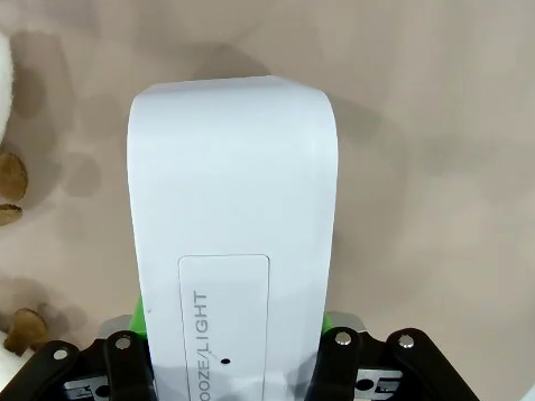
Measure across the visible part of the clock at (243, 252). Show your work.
True span ≈ 4.4 cm
Edge pixels: (137, 259), (331, 248)
Span in the image = √((331 - 137)² + (259 - 248)²) = 194 px
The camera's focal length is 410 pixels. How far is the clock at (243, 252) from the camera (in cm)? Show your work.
Depth = focal length · true span / span in the image = 410 · 4.4 / 194 = 9.3 cm
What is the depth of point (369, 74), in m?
0.146
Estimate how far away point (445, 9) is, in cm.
13.6
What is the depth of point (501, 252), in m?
0.166
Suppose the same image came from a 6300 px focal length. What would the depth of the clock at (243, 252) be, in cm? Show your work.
Depth = focal length · true span / span in the image = 6300 · 4.4 / 194 = 142.9 cm
